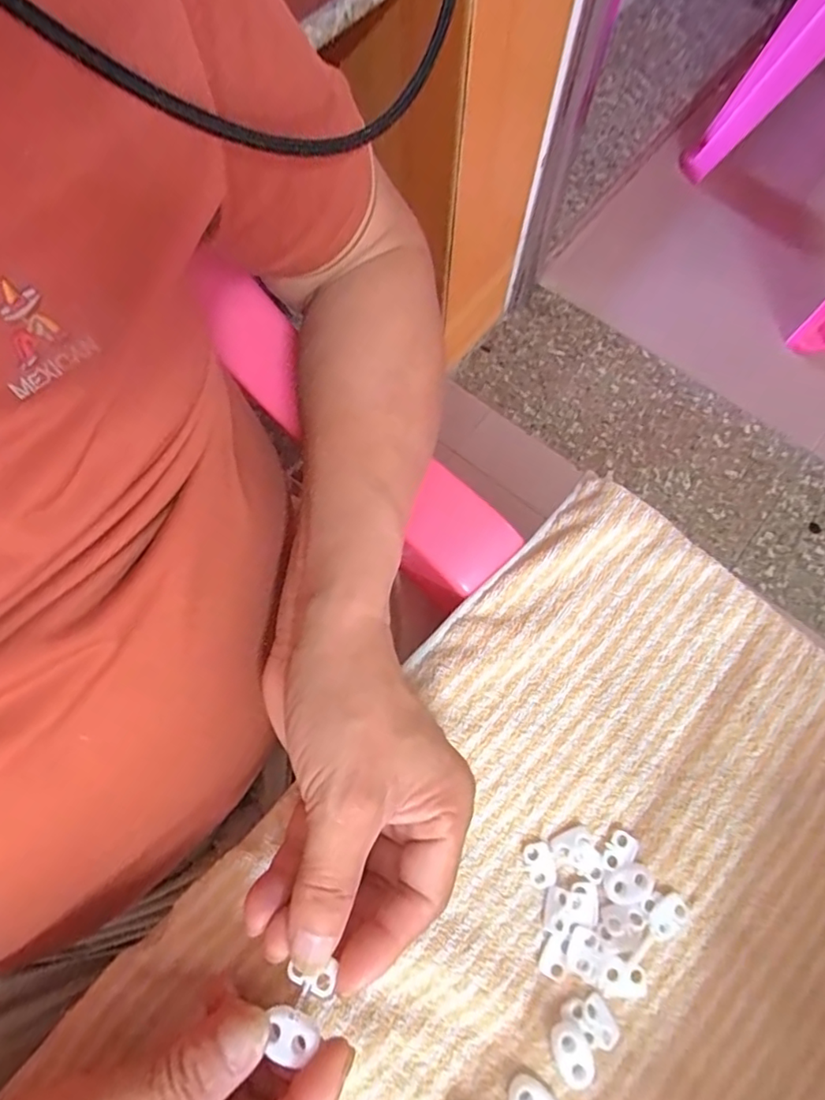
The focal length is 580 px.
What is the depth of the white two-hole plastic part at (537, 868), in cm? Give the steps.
Endpoints: (533, 842), (548, 888)
Real size: about 2.2 cm
Size in pixels = sqrt((548 - 533)^2 + (888 - 842)^2) = 48 px
Distance = focal length * real size / size in pixels = 580 * 2.2 / 48 = 26.6 cm
